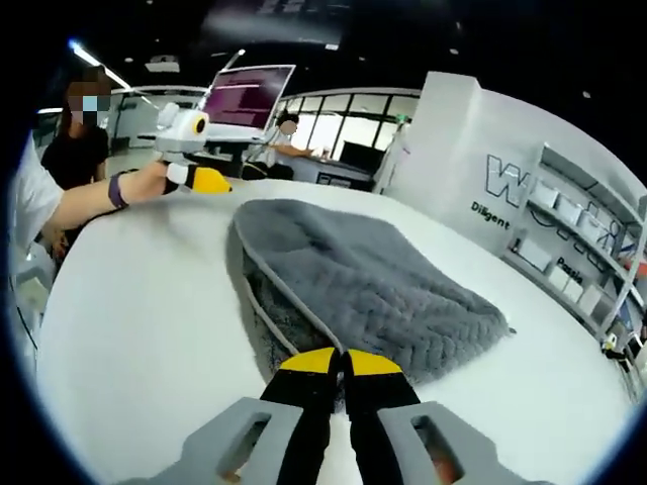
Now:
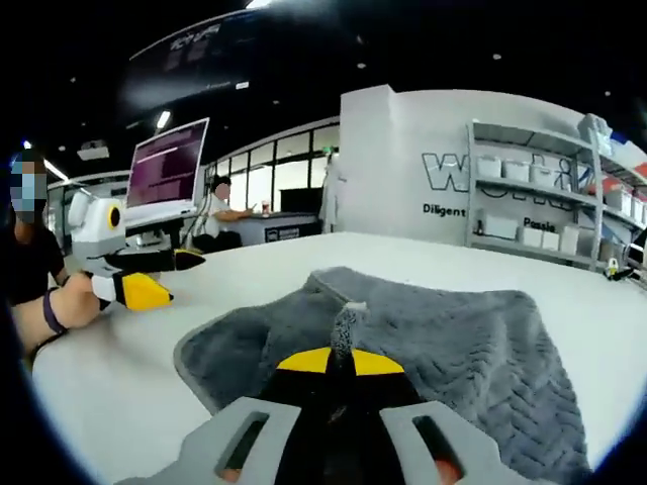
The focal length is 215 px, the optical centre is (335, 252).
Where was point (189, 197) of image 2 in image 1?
[261, 127]
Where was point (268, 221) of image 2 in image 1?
[324, 166]
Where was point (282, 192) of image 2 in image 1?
[345, 144]
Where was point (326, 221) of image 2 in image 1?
[378, 184]
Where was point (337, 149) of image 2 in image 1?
[410, 120]
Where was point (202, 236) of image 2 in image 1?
[258, 163]
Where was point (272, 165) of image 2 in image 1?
[343, 115]
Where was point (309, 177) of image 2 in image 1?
[376, 138]
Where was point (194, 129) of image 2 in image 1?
[279, 72]
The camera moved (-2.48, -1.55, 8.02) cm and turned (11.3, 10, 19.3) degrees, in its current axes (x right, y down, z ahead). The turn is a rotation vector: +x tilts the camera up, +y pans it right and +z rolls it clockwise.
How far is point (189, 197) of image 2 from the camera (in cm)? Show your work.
Match in image 1: (261, 127)
Lens distortion: too large to triangulate
Depth by eye ≈ 42.6 cm
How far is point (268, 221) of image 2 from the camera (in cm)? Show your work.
Match in image 1: (324, 166)
Lens distortion: small
Without the rotation = (324, 166) rotated by (-11.3, -10, -19.3) degrees = (267, 224)
Disparity in y = 224 - 221 = 3 px, too small to triangulate
Depth by eye ≈ 219.1 cm
